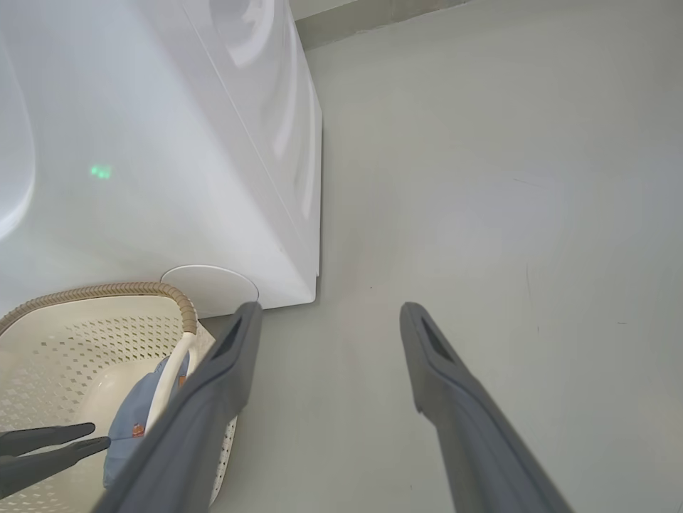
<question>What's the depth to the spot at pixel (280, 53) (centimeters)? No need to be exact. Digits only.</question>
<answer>41</answer>
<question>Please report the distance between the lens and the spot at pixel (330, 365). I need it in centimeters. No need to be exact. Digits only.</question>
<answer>38</answer>
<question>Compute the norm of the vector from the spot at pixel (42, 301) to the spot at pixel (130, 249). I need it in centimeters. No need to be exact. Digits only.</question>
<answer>15</answer>
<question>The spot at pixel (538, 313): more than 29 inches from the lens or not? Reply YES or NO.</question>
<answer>NO.</answer>
